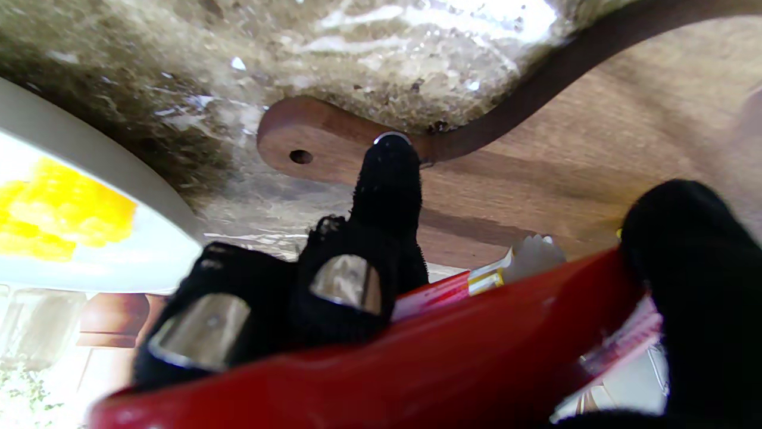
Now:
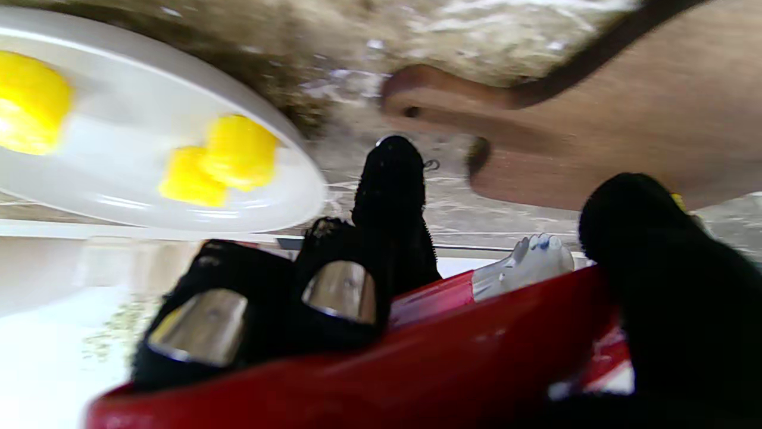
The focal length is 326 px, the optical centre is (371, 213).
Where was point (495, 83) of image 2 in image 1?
[408, 128]
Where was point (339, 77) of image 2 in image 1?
[202, 106]
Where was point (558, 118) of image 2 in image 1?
[485, 175]
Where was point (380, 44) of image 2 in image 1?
[245, 64]
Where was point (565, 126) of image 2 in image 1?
[494, 185]
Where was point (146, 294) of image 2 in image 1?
[14, 358]
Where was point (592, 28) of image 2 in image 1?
[513, 66]
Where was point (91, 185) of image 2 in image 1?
out of view
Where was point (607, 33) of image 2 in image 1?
[530, 73]
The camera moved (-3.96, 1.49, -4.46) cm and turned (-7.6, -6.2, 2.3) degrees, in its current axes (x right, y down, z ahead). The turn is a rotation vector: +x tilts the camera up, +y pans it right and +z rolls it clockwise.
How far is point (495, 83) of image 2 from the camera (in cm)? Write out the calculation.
Same point in image 1: (408, 128)
Lens distortion: small
Without the rotation = (408, 128) rotated by (7.6, 6.2, -2.3) degrees = (442, 75)
Disparity in x = 442 - 495 = -53 px
Pixels from centre = 442 - 371 = 71 px
Depth = (focal length · move right - pixels from centre · move ahead) / disparity = (326 · (-3.96) - 71 · (-4.46)) / (-53) = (-1290.96 - (-316.66)) / (-53) = -974.3 / (-53) = 18.4 cm
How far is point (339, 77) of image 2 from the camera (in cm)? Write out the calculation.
Same point in image 1: (202, 106)
Lens distortion: small
Without the rotation = (202, 106) rotated by (7.6, 6.2, -2.3) degrees = (232, 69)
Disparity in x = 232 - 339 = -107 px
Pixels from centre = 232 - 371 = -139 px
Depth = (focal length · move right - pixels from centre · move ahead) / disparity = (326 · (-3.96) - (-139) · (-4.46)) / (-107) = (-1290.96 - 619.94) / (-107) = -1910.9 / (-107) = 17.9 cm
